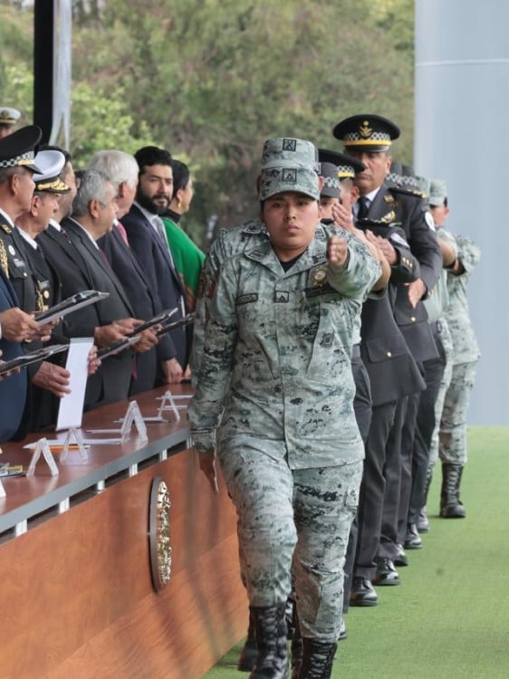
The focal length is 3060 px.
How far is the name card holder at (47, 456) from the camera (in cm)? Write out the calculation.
Edges: (46, 439), (26, 476)
Real size ≈ 10.4 cm
Apparent size = sqrt((46 - 26)^2 + (476 - 439)^2) = 42 px
Depth = focal length * real size / apparent size = 3060 * 10.4 / 42 = 757.7 cm
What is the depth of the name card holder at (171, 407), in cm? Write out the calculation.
Edges: (170, 390), (162, 419)
Real size ≈ 10.5 cm
Apparent size = sqrt((170 - 162)^2 + (419 - 390)^2) = 30 px
Depth = focal length * real size / apparent size = 3060 * 10.5 / 30 = 1071.0 cm
